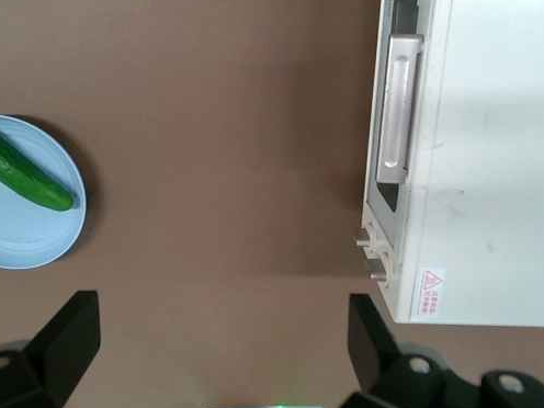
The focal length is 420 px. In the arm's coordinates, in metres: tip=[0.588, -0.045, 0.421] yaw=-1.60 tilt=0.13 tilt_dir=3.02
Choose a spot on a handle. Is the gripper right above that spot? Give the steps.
Handle: pixel (405, 46)
Going straight down, the gripper lands at: (255, 108)
Offset right in the picture ≈ 0.133 m
Offset up in the picture ≈ 0.082 m
Picture right, in the arm's axes = (cos(yaw), sin(yaw)) = (cos(-1.60), sin(-1.60)) = (-0.029, -1.000)
Picture up, in the arm's axes = (-sin(yaw), cos(yaw)) = (1.000, -0.029)
Move = offset right × picture right + offset up × picture up = 0.133 × (-0.029, -1.000) + 0.082 × (1.000, -0.029) = (0.078, -0.135) m
Target = tip + move = (0.588, -0.045) + (0.078, -0.135) = (0.666, -0.180) m
Distance to move = √(0.078² + (-0.135)²) = 0.156 m
Lined up (within 0.02 m)? 0.156 ≥ 0.02, so no
